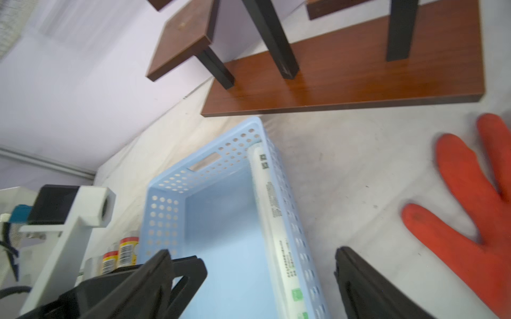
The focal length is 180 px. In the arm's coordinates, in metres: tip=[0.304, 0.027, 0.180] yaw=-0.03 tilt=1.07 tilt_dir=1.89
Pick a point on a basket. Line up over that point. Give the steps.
Basket: pixel (201, 219)
Going straight down, the gripper lands at: (325, 261)
Gap right in the image ~ -0.222 m
Gap up in the image ~ 0.064 m
Image right, in the arm's axes = (cos(yaw), sin(yaw)) = (cos(-0.03), sin(-0.03)) = (1.000, -0.030)
Image up, in the arm's axes = (-sin(yaw), cos(yaw)) = (0.030, 1.000)
Move = gap right * image right + gap up * image up = -0.222 * (1.000, -0.030) + 0.064 * (0.030, 1.000) = (-0.220, 0.071) m
New position = tip + move = (0.304, 0.027) + (-0.220, 0.071) = (0.084, 0.098) m
Length of the move = sqrt((-0.220)**2 + 0.071**2) = 0.231 m
Lined up already (within 0.02 m)? 0.231 >= 0.02, so no
